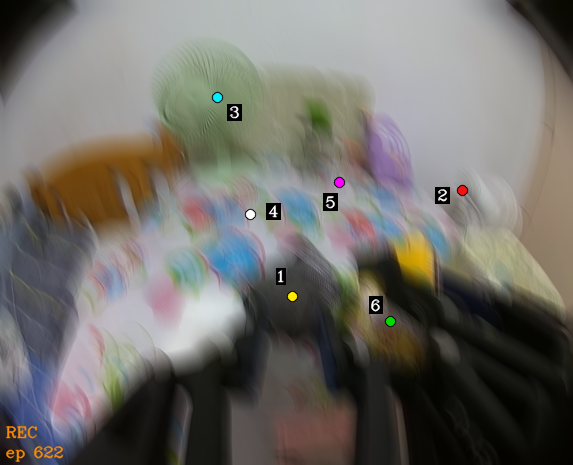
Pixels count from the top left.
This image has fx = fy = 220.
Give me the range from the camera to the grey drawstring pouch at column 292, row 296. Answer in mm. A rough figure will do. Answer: 119
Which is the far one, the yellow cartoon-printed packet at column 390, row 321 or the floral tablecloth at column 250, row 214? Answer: floral tablecloth
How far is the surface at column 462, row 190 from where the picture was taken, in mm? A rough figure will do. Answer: 600
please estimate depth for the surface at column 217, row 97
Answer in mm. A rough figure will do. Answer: 322
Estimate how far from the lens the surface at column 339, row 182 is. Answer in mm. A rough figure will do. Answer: 538
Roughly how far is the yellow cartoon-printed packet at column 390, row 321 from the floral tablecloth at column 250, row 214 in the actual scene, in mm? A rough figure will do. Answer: 323
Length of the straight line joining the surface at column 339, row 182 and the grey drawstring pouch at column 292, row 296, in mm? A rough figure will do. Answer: 482
